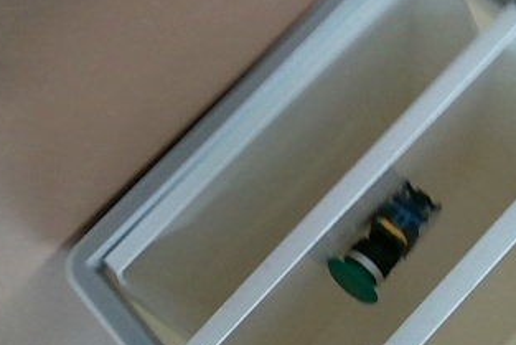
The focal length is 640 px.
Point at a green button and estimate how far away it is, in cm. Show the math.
Location: (378, 253)
Opposite edges: (343, 289), (432, 198)
Size in the image = sqrt((432 - 343)**2 + (289 - 198)**2) = 127 px
Actual size ~ 8.2 cm
Depth = focal length * actual size / size in the image = 640 * 8.2 / 127 = 41.3 cm
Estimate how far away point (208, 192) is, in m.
0.36
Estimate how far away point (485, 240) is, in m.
0.30
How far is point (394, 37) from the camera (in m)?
0.41
